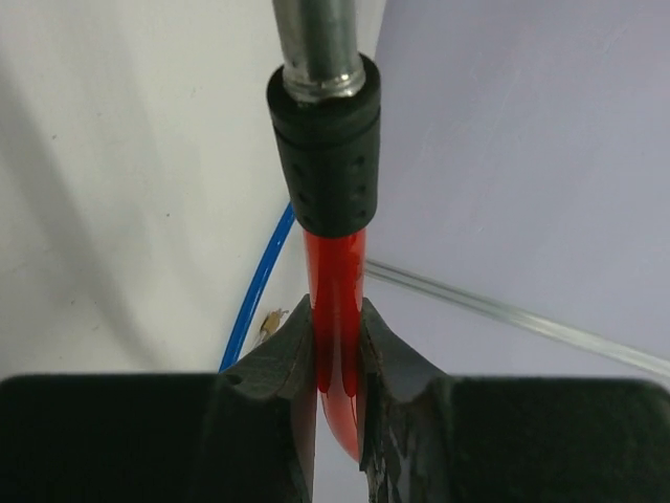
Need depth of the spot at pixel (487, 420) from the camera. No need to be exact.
3 cm

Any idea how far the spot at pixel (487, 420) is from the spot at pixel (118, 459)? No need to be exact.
3 cm

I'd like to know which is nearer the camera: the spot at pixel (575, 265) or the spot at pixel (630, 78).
The spot at pixel (630, 78)

